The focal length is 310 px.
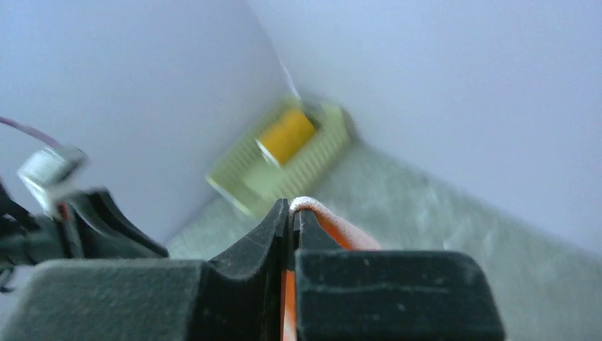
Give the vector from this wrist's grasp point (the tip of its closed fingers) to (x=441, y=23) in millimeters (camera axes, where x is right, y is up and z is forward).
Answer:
(144, 167, 163)

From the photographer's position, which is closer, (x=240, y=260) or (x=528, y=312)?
(x=240, y=260)

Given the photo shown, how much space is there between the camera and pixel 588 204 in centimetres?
33.3

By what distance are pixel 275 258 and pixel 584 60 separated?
0.965 ft

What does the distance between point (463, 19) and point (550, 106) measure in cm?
11.6

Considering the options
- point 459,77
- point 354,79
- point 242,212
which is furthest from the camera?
point 242,212

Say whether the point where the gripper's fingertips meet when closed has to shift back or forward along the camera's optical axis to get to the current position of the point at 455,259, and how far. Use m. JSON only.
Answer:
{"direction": "back", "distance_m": 0.114}

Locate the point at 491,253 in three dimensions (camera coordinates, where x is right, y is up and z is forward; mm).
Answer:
(274, -125, 452)

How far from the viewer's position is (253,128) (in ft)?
2.606

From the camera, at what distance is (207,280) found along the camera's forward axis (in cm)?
3.6

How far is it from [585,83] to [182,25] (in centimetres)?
62.4

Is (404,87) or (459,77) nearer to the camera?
(459,77)

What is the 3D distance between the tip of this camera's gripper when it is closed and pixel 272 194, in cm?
48.8

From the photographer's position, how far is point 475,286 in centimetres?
3.2

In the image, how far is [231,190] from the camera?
777 mm

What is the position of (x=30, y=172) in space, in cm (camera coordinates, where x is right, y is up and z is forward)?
(-29.7, -0.4, 32.7)

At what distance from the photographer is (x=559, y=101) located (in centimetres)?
27.6

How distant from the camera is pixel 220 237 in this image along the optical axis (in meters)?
0.711

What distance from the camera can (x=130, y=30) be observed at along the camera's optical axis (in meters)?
0.555

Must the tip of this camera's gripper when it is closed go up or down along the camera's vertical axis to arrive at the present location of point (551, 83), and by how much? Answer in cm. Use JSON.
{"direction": "up", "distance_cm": 9.4}

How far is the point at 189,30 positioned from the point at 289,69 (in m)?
0.226

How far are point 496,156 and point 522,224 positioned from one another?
134 millimetres

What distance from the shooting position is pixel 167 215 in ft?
2.478

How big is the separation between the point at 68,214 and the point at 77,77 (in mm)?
316

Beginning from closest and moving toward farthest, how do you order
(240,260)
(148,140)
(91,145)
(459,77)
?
(240,260), (459,77), (91,145), (148,140)

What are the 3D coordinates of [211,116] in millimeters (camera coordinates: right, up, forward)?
(-220, 121, 715)

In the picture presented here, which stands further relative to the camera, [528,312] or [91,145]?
[91,145]
